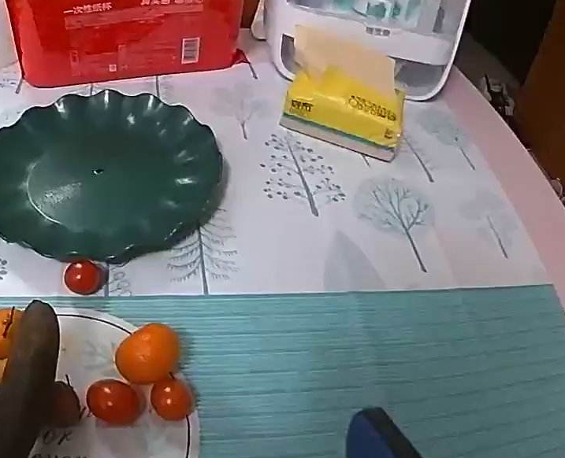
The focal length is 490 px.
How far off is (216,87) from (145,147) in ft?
0.524

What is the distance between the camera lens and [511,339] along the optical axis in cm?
41.7

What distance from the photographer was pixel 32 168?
1.430ft

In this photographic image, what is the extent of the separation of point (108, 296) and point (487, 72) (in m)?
2.679

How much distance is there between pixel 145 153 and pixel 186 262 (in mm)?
143

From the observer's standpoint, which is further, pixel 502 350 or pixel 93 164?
pixel 93 164

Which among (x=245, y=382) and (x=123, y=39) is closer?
(x=245, y=382)

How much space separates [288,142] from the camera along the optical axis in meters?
0.538

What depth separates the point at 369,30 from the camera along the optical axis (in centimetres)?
55.7

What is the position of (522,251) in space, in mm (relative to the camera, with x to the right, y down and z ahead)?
(278, 19, 502)

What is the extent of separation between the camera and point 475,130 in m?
0.651

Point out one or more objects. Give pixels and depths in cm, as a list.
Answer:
- teal placemat [346,361]: 36.8 cm
- empty dark green scalloped plate [99,182]: 43.7 cm
- dark overripe banana [16,400]: 23.9 cm
- yellow tissue pack [346,101]: 51.9 cm

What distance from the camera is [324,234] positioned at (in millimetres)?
454

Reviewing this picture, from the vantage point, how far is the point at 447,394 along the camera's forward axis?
0.365 metres

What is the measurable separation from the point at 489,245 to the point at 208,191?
306mm

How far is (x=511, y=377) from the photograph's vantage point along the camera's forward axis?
1.275 ft

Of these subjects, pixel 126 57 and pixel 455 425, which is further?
pixel 126 57

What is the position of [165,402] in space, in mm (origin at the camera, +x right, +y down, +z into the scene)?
(-74, 115, 295)
